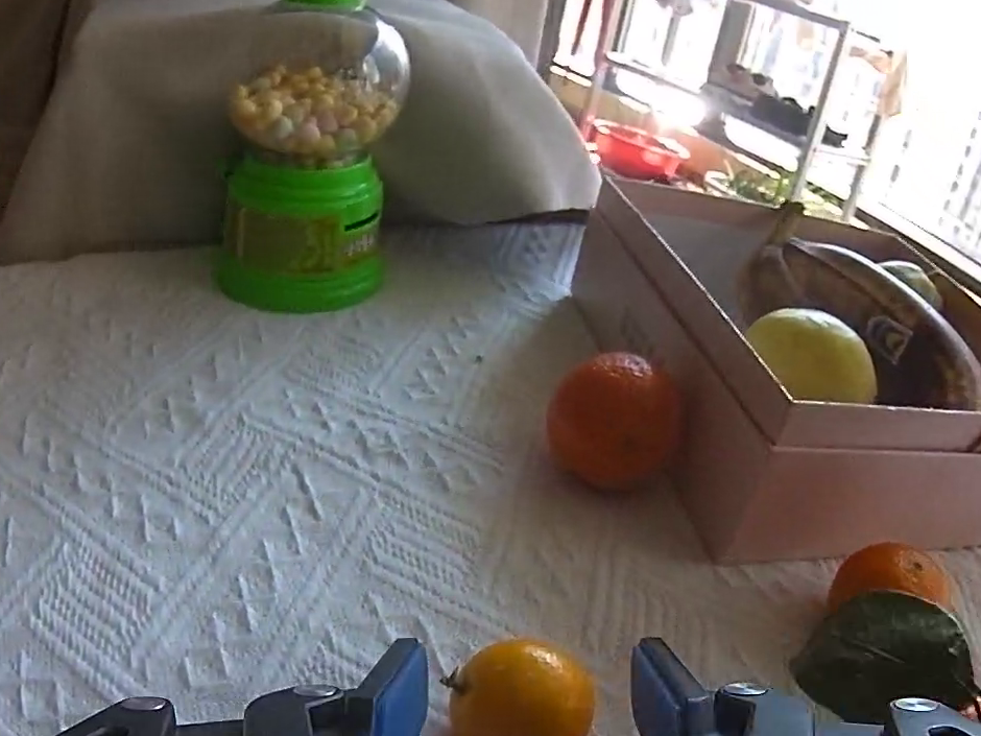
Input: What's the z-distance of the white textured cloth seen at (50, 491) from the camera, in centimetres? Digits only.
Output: 22.3
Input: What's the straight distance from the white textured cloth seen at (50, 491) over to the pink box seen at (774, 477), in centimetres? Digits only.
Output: 23.5
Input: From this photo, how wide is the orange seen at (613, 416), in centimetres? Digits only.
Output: 4.5
